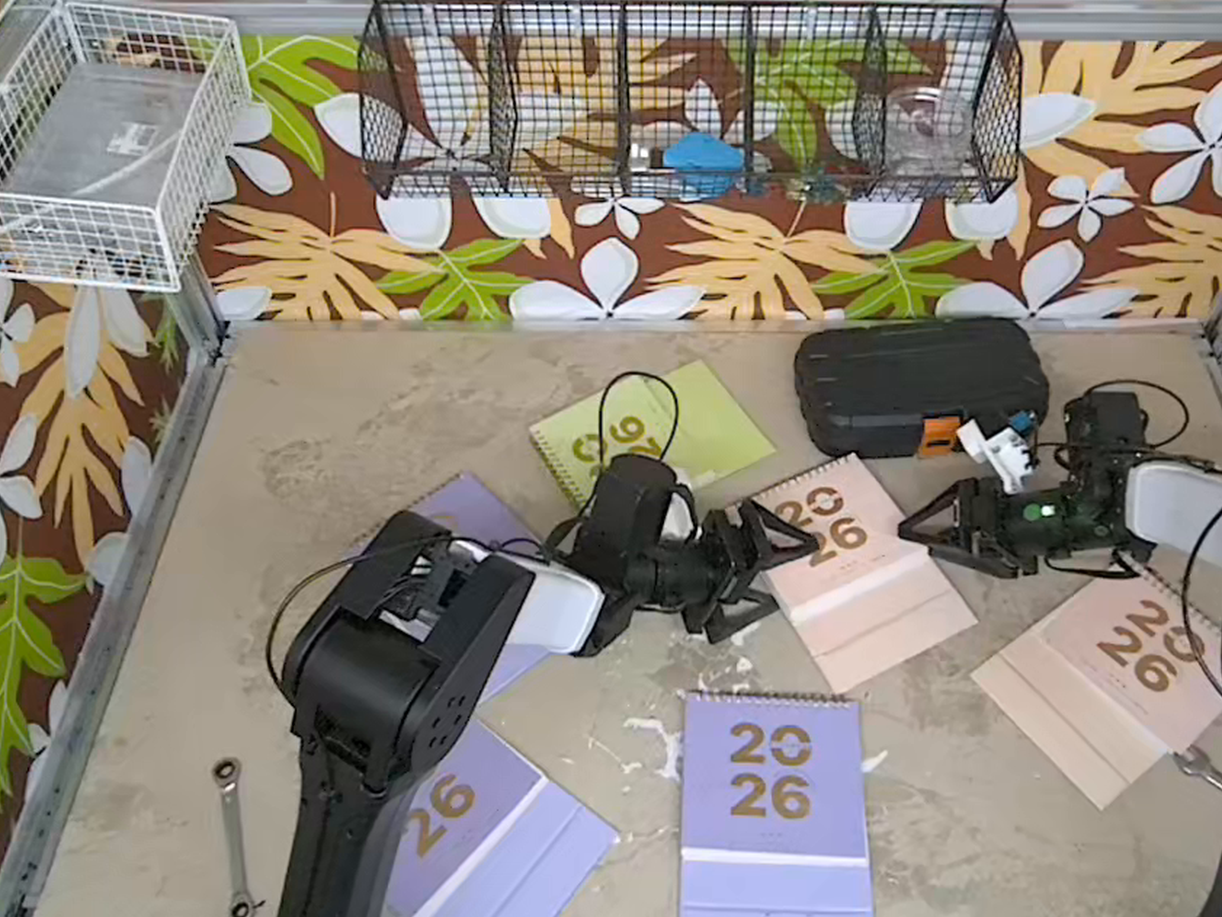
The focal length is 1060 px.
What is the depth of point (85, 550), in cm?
102.0
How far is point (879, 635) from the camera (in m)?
0.982
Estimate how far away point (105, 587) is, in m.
1.066
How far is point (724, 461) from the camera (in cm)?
110.5
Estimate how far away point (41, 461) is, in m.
0.954
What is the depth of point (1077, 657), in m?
0.962
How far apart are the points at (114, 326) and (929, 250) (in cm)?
86.6
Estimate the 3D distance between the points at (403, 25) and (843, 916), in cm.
83.2
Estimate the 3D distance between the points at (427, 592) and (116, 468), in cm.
61.9
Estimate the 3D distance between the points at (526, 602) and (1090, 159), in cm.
80.7
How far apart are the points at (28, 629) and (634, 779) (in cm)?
54.4
